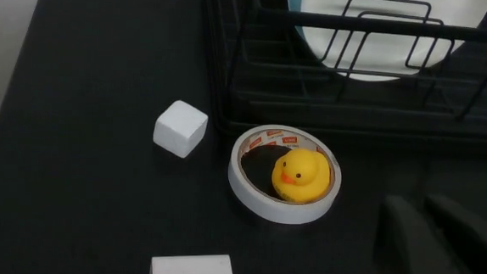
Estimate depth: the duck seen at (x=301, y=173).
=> 0.421 m.
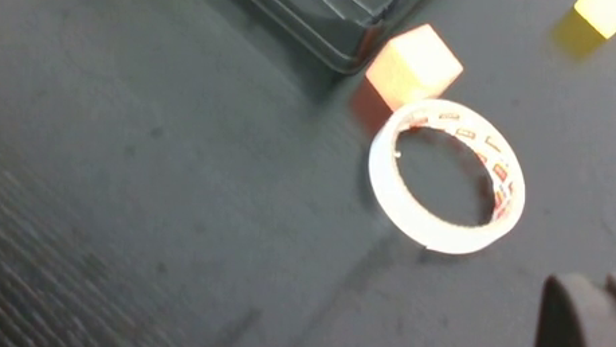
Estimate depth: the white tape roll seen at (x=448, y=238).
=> 0.471 m.
